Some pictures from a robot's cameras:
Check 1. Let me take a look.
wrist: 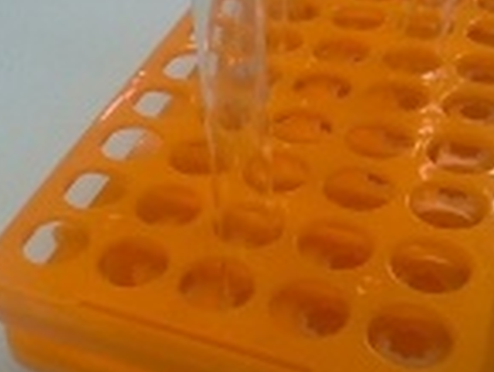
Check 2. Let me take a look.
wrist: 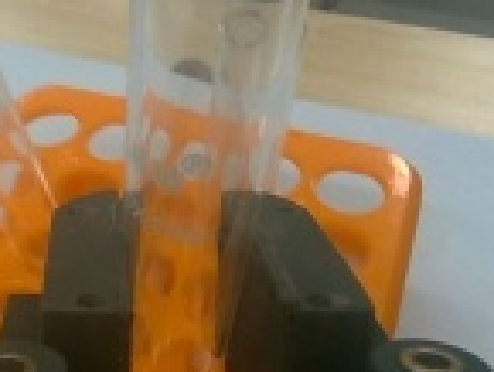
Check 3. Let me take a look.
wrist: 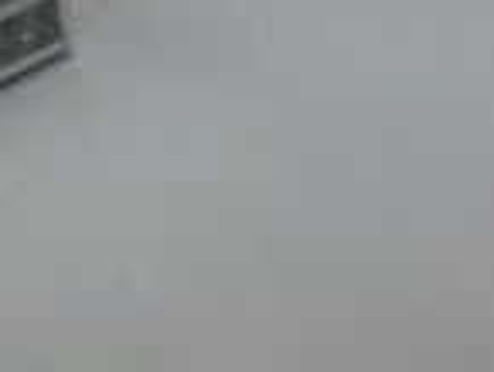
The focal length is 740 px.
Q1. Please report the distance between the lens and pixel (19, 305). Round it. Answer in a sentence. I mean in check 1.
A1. The camera's distance to pixel (19, 305) comes out to 18cm.

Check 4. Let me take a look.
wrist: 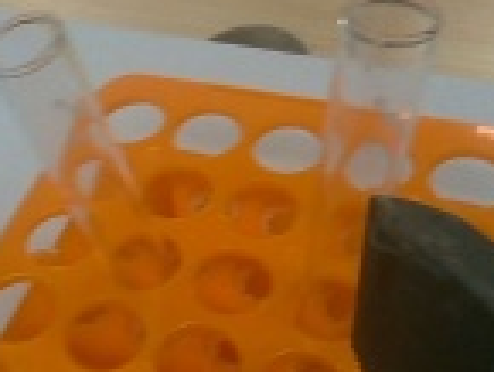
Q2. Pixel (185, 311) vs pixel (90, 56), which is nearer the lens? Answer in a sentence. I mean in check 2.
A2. Looking at pixel (185, 311) and pixel (90, 56), what sits nearer the lens is pixel (185, 311).

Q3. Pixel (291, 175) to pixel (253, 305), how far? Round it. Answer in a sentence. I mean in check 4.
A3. The Euclidean distance from pixel (291, 175) to pixel (253, 305) measures 4cm.

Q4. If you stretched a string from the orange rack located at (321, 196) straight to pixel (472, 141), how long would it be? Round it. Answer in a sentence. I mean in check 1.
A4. The estimated distance from pixel (472, 141) to the orange rack located at (321, 196) is 5cm.

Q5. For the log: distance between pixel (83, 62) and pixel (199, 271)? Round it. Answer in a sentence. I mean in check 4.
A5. A straight line from pixel (83, 62) to pixel (199, 271) would be 16cm long.

